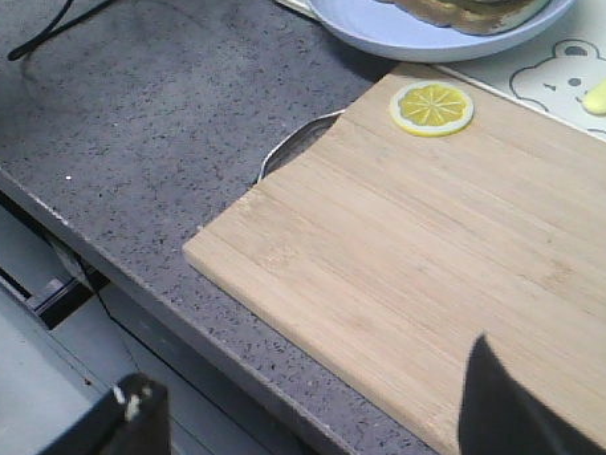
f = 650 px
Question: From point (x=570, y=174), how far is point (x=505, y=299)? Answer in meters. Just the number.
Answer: 0.109

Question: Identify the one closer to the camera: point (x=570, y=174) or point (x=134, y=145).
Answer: point (x=570, y=174)

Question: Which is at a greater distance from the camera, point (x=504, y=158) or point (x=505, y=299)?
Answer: point (x=504, y=158)

